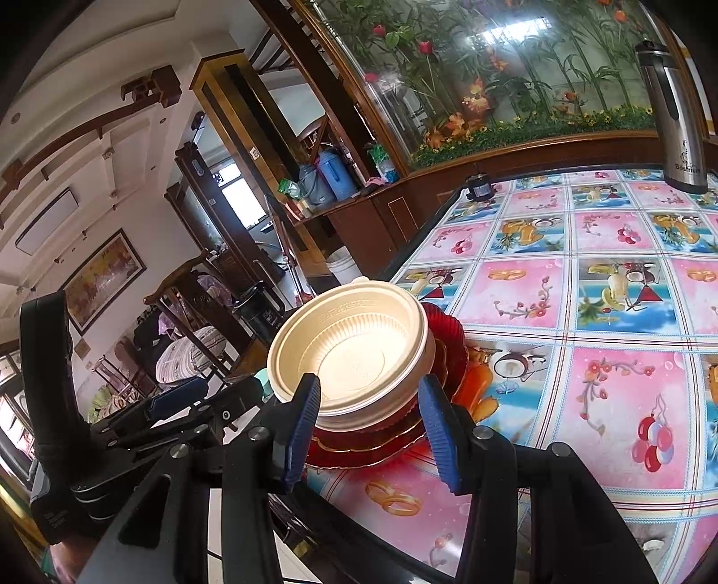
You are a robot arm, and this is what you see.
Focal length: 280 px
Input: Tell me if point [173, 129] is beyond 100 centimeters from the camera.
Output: yes
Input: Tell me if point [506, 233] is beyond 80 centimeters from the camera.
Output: no
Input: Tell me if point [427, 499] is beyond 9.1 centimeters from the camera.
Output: yes
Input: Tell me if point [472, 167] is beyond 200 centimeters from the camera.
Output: no
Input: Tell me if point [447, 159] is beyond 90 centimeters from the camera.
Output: yes
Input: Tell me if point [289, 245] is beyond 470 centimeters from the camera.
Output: no
